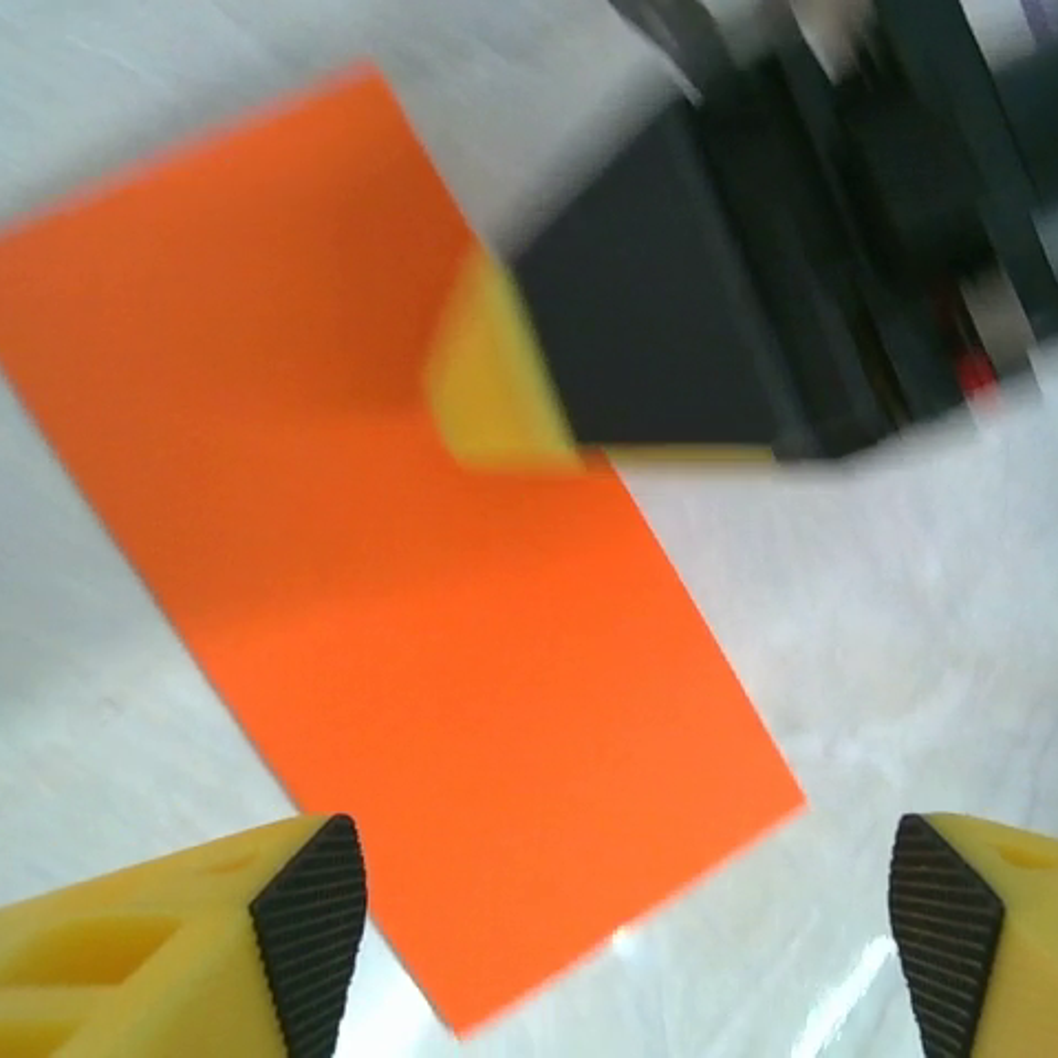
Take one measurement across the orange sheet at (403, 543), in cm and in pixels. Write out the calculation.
Real size ~ 20.7 cm
Edge pixels: (151, 165), (647, 910)
Size in the image = sqrt((647 - 151)**2 + (910 - 165)**2) = 895 px
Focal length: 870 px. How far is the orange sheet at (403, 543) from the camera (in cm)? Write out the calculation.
Depth = focal length * real size / size in the image = 870 * 20.7 / 895 = 20.1 cm
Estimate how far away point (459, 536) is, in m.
0.207
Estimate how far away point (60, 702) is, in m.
0.161
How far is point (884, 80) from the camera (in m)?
0.119
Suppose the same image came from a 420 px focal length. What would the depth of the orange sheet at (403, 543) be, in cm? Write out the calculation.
Depth = focal length * real size / size in the image = 420 * 20.7 / 895 = 9.7 cm
